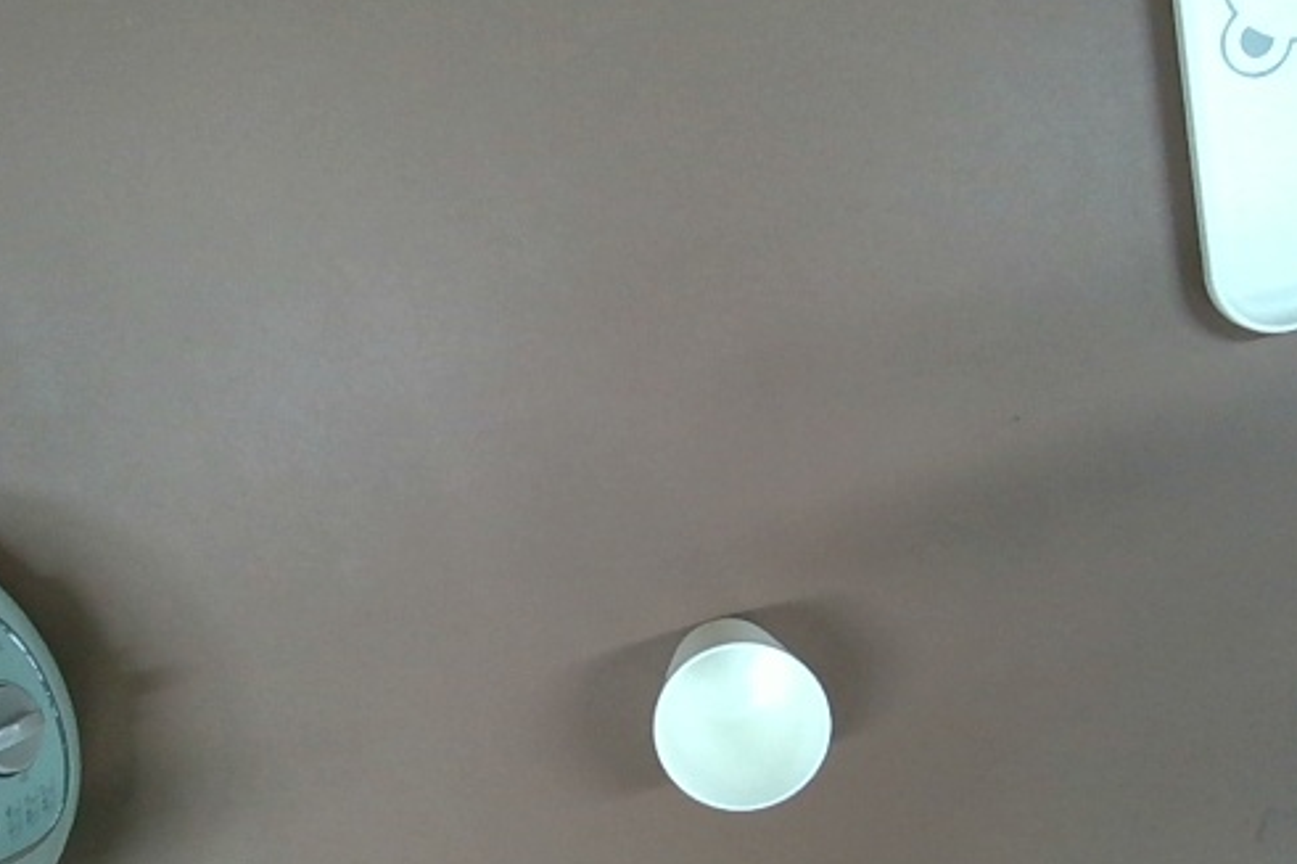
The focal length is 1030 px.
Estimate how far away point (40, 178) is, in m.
0.49
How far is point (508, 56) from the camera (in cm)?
47.3
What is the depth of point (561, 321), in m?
0.49
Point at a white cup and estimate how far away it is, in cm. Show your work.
Location: (740, 727)
Endpoints: (674, 660), (801, 787)
Apparent size = √((801 − 674)² + (787 − 660)²) = 180 px
Actual size ≈ 7.9 cm
Depth = focal length × actual size / apparent size = 1030 × 7.9 / 180 = 45.2 cm
